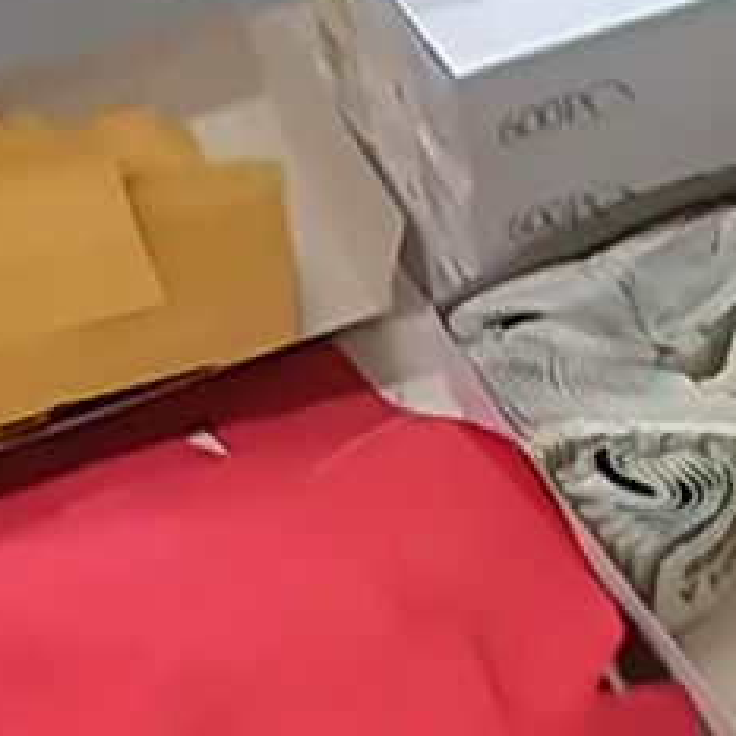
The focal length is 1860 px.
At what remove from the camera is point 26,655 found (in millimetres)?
452

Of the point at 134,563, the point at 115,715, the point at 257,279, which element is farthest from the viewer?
the point at 257,279

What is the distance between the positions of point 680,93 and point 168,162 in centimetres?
23.3

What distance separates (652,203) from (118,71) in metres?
0.26

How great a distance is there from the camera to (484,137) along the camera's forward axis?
521 millimetres

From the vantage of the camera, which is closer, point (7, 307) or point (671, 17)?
point (671, 17)

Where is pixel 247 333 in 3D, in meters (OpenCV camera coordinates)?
(-0.040, -0.012, 0.633)

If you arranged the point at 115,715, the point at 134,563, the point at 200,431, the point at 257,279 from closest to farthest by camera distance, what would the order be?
the point at 115,715
the point at 134,563
the point at 200,431
the point at 257,279

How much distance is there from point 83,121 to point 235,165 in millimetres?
58

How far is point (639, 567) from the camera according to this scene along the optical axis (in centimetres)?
46.3

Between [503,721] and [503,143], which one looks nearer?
[503,721]

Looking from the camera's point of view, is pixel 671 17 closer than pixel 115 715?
No

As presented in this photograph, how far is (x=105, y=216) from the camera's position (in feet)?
2.19

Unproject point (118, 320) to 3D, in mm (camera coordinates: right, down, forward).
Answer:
(-83, -16, 631)

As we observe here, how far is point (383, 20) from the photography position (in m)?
0.58

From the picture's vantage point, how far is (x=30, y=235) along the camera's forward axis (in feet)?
2.15

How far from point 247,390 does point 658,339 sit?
0.14 m

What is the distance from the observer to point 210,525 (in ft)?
1.73

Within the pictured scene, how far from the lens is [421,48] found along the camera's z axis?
1.762ft

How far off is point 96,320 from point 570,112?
0.19 metres

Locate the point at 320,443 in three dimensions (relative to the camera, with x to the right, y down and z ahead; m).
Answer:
(-0.014, 0.023, 0.576)

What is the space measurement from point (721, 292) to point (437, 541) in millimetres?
108

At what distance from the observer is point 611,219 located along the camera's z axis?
0.55 m
